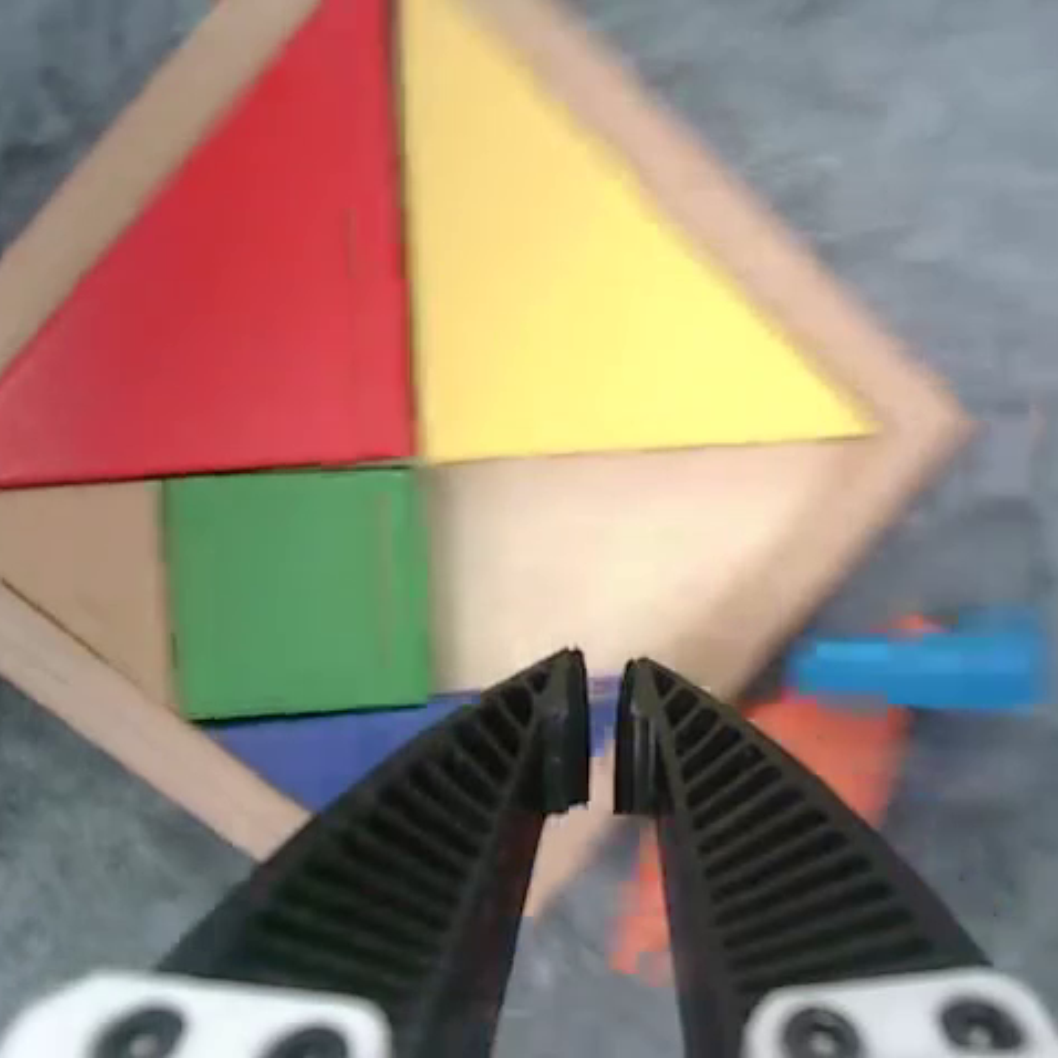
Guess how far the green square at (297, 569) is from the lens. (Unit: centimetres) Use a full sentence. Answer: The green square at (297, 569) is at a depth of 14.7 centimetres.
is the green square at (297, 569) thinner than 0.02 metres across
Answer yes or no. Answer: no
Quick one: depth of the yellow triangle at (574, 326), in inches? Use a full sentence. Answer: Measured from the camera, the yellow triangle at (574, 326) is 5.8 inches away.
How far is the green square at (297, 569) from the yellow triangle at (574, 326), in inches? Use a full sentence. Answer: The distance separating the green square at (297, 569) and the yellow triangle at (574, 326) is roughly 2.1 inches.
